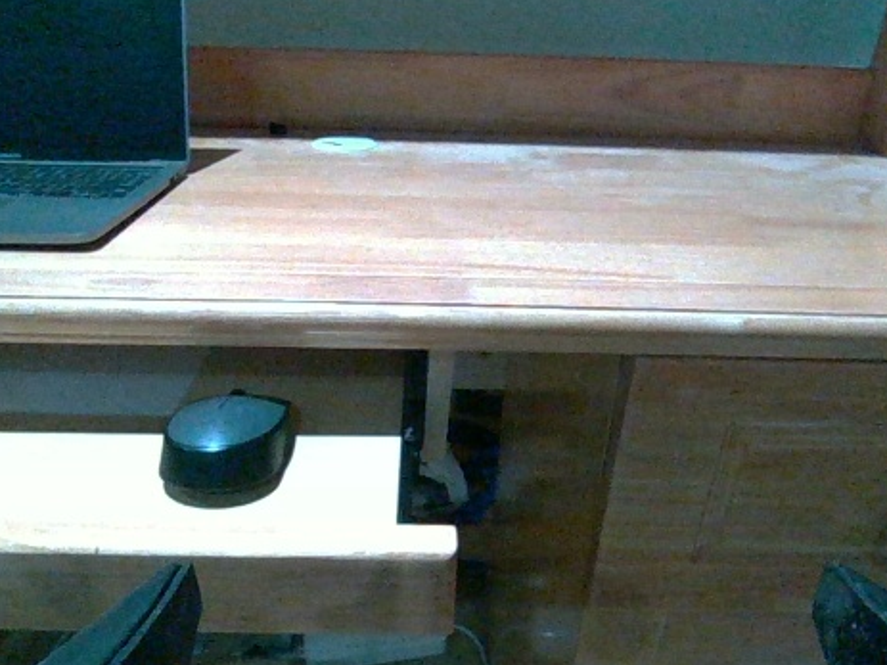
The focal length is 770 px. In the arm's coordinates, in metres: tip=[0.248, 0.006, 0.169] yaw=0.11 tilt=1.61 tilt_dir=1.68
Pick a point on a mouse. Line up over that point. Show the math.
Mouse: at (228, 445)
Spot straight below the gripper: below the picture
Error right in the picture ≈ -0.104 m
Error up in the picture ≈ 0.232 m
Picture right, in the arm's axes = (cos(yaw), sin(yaw)) = (cos(0.11), sin(0.11)) = (0.994, 0.110)
Picture up, in the arm's axes = (-sin(yaw), cos(yaw)) = (-0.110, 0.994)
Move = error right × picture right + error up × picture up = -0.104 × (0.994, 0.110) + 0.232 × (-0.110, 0.994) = (-0.129, 0.219) m
Target = tip + move = (0.248, 0.006) + (-0.129, 0.219) = (0.119, 0.225) m
Distance to move = √((-0.129)² + 0.219²) = 0.254 m
Lined up before the move (within 0.02 m)? 0.254 ≥ 0.02, so no
